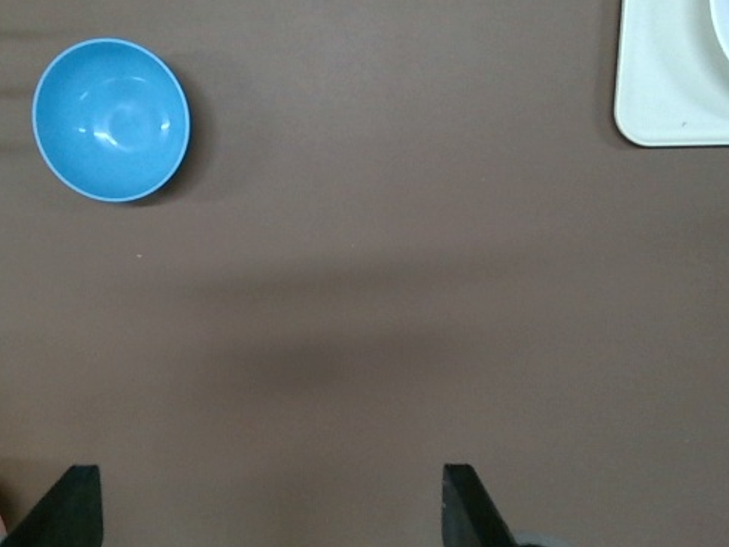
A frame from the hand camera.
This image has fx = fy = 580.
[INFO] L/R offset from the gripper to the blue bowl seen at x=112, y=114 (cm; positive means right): -16.8
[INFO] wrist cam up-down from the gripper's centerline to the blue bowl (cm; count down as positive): -16.0
